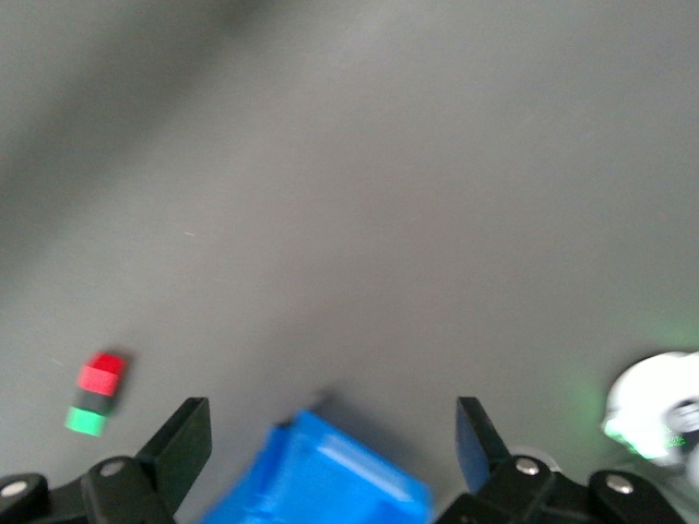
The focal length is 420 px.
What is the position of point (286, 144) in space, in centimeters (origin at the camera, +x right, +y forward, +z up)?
(-8.1, 51.8, 14.6)

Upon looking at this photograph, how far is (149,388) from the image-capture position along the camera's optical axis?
59.6 cm

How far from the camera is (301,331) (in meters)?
0.595

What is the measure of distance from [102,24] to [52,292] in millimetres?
330

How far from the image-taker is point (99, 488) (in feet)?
0.320

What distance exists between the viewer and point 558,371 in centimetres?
66.2

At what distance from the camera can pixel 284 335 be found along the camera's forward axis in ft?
1.950

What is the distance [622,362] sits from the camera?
67.0cm

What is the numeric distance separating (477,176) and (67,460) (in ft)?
2.345

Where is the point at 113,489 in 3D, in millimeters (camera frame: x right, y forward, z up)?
(-55, 96, -52)

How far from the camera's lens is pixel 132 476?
0.335 ft

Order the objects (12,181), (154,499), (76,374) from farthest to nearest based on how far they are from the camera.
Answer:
1. (76,374)
2. (12,181)
3. (154,499)

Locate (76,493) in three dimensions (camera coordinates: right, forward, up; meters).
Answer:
(-0.068, 0.103, -0.057)

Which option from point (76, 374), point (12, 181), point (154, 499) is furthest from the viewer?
point (76, 374)

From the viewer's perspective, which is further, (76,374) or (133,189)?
(76,374)

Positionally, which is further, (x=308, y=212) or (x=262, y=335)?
(x=262, y=335)

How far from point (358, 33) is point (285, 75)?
9.9 cm

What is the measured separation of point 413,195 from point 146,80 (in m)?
0.346

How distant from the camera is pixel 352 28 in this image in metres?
0.488

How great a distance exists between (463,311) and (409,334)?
86mm

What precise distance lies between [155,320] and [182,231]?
13.1 cm

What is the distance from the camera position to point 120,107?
487 millimetres

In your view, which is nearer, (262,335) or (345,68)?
(345,68)
